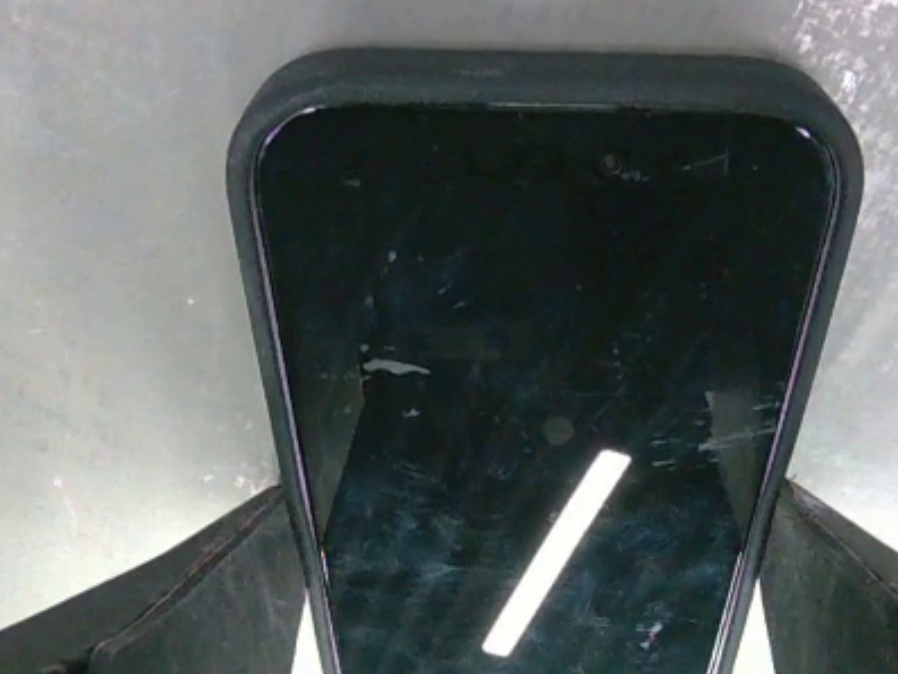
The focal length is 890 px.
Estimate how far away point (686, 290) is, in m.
0.11
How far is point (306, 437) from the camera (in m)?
0.13
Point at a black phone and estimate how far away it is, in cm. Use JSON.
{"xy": [541, 277], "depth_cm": 11.0}
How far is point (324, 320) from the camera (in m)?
0.11
